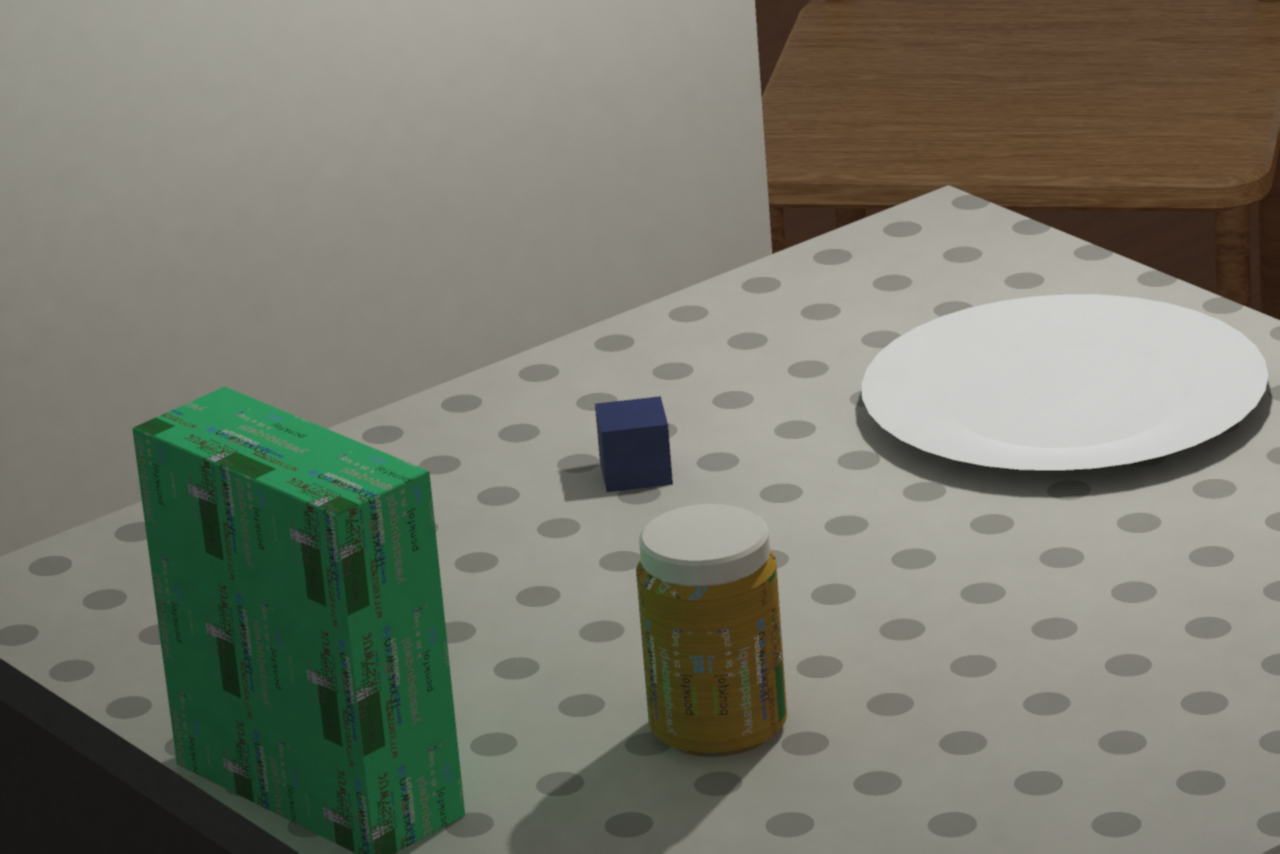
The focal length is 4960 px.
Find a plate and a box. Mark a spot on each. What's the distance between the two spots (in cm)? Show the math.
Plate: pixel (1064, 382), depth ≈ 290.8 cm
Box: pixel (301, 620), depth ≈ 244.8 cm
Offset across the image ≈ 43.3 cm
Depth offset = 290.8 - 244.8 = 46.0 cm
Total distance = sqrt(offset across the image^2 + depth offset^2) = sqrt(43.3^2 + 46.0^2) = 63.2 cm
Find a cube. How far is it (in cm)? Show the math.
Position in the image: (633, 444)
Edge pixels: (629, 400), (638, 488)
Size in the image = sqrt((638 - 629)^2 + (488 - 400)^2) = 88 px
Actual size ≈ 5.1 cm
Distance = focal length * actual size / size in the image = 4960 * 5.1 / 88 = 287.5 cm
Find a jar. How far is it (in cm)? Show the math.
Position in the image: (711, 630)
Edge pixels: (701, 504), (720, 755)
Size in the image = sqrt((720 - 701)^2 + (755 - 504)^2) = 252 px
Actual size ≈ 12.9 cm
Distance = focal length * actual size / size in the image = 4960 * 12.9 / 252 = 253.9 cm
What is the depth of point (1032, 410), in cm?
287.7
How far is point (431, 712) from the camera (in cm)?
247.7
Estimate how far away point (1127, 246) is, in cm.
496.9
